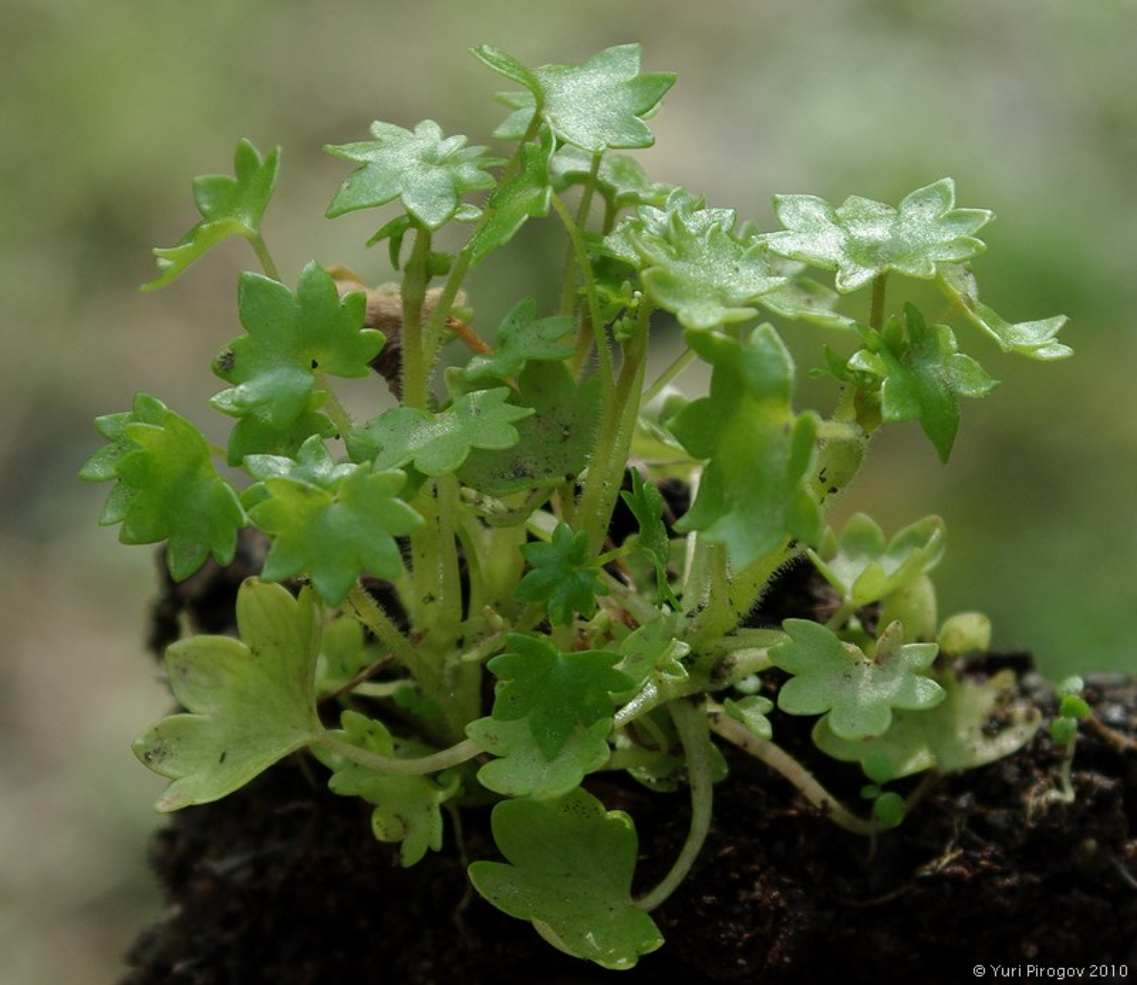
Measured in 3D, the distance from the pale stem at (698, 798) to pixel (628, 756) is 0.6 cm.
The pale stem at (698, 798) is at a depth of 12.8 cm.
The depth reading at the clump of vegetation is 13.2 cm.
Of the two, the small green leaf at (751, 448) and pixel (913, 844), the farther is pixel (913, 844).
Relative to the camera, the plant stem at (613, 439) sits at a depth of 12.8 cm.
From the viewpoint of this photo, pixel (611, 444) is 12.8 cm away.
